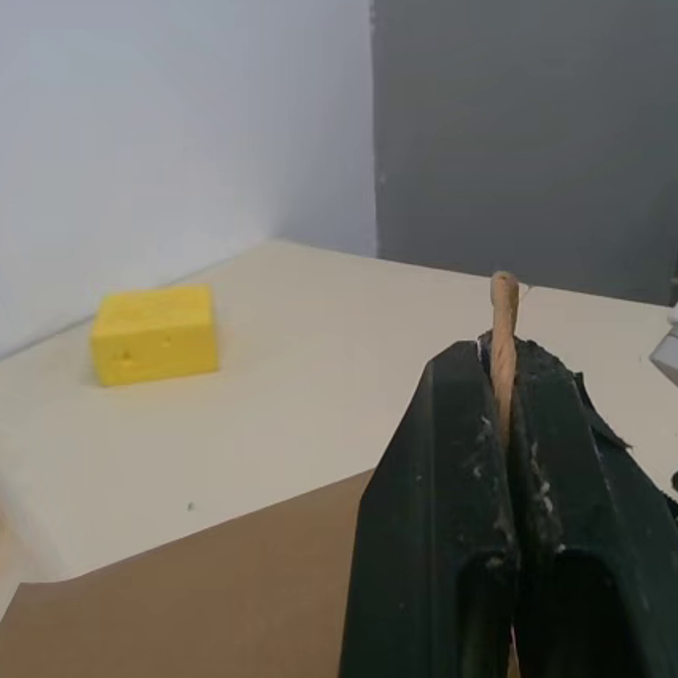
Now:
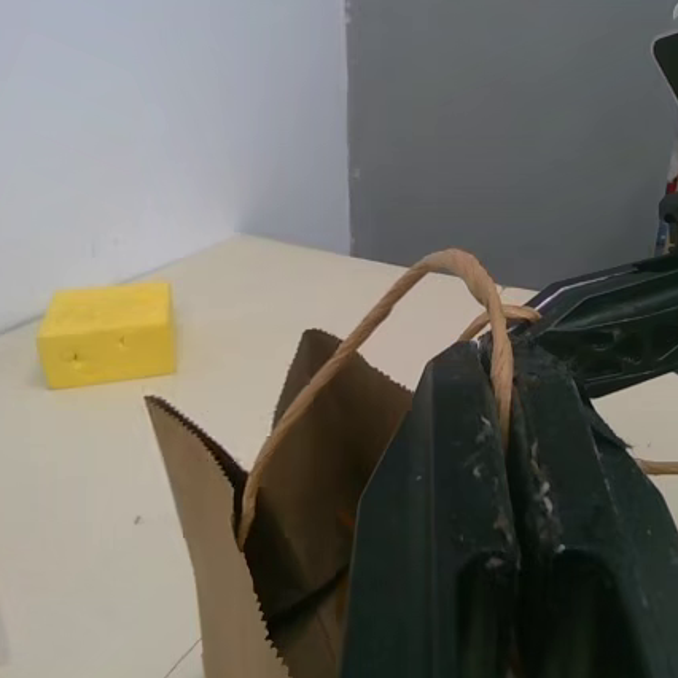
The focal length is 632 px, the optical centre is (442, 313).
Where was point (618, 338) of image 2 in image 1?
moved
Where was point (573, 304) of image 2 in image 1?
moved
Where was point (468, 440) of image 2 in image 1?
on the gripper
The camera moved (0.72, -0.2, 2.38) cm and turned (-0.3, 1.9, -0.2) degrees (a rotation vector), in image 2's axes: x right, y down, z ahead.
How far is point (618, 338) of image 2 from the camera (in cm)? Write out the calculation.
Same point in image 1: it moved, so can't triangulate
Depth ≈ 13.1 cm
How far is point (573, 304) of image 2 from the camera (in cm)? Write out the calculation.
Same point in image 1: it moved, so can't triangulate
Depth ≈ 13.1 cm
